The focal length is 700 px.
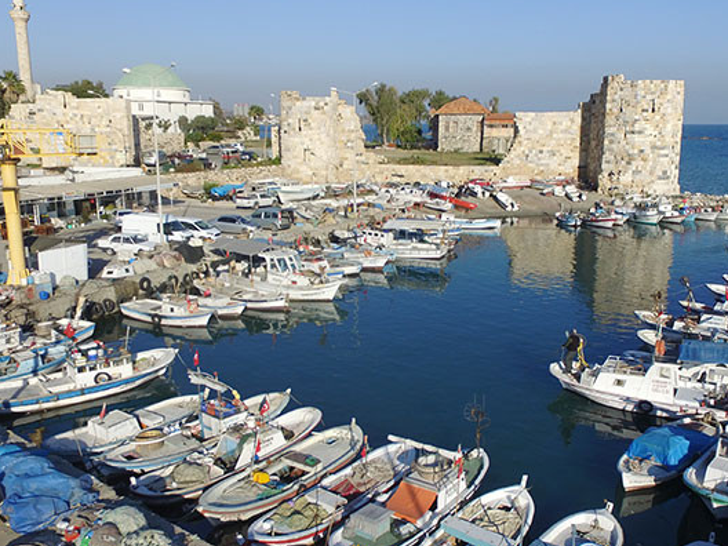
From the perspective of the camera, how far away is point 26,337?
23493 mm

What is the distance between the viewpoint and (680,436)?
16817 mm

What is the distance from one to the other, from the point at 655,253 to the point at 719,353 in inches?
1048

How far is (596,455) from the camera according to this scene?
18.3 meters

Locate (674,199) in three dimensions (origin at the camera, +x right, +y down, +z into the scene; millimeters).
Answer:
(27407, -6496, 61579)

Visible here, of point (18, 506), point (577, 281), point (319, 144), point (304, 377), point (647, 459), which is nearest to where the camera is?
point (18, 506)

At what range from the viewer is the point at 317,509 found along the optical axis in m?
13.9

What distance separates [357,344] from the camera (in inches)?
1067

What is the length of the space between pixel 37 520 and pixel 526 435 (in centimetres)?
1255

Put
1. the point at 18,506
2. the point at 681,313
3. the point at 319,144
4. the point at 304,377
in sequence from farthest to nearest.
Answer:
the point at 319,144
the point at 681,313
the point at 304,377
the point at 18,506

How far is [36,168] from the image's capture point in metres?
52.3

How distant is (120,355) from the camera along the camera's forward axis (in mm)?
21677

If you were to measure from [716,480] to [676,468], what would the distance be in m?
1.46

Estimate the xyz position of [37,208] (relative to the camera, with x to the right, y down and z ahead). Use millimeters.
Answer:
(-18517, -3639, 40478)

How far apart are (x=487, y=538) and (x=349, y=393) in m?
9.86

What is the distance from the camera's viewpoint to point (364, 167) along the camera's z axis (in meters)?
68.1

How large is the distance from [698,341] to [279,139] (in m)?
57.0

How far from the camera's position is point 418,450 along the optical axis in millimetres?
16022

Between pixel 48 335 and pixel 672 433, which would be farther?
pixel 48 335

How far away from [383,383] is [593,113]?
53.6 metres

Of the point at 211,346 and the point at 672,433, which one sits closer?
the point at 672,433

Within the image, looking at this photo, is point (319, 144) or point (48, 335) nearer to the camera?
point (48, 335)

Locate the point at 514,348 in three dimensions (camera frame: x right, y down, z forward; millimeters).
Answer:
(5664, 2814, 26208)
